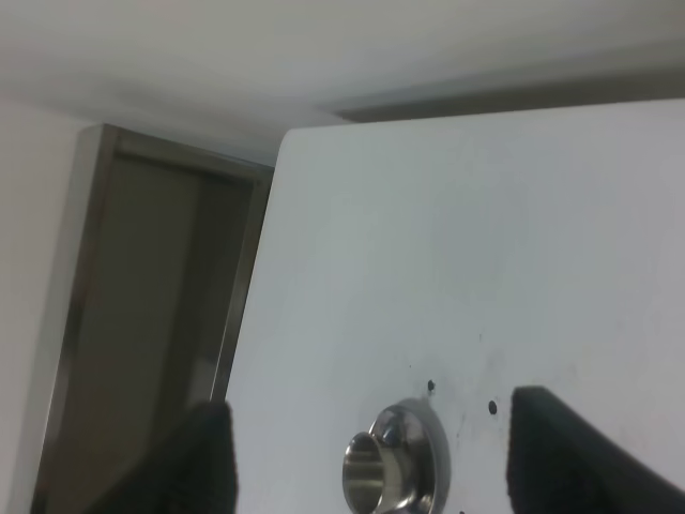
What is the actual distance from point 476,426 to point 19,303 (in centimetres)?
137.1

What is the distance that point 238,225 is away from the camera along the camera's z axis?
1.692 metres

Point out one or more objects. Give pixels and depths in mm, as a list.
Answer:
- dark doorway (139,333): 1610 mm

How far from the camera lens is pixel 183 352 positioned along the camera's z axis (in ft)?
5.533

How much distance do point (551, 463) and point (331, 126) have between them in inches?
23.46

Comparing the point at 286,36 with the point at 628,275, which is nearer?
the point at 628,275

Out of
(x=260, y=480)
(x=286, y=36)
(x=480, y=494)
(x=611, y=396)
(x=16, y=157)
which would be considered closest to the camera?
(x=611, y=396)

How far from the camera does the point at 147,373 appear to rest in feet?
5.383

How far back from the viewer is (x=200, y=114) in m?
0.981

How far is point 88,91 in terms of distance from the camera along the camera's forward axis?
1011 mm

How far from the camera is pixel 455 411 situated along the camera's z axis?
43.5 cm

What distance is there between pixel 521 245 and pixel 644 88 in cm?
16.4

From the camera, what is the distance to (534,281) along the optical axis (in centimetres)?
39.4

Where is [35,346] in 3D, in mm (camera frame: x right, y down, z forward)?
(-727, 207, 1547)

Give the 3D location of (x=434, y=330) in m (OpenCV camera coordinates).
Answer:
(0.064, 0.052, 0.469)

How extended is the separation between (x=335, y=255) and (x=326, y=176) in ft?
0.299

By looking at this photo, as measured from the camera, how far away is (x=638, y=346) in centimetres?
32.8
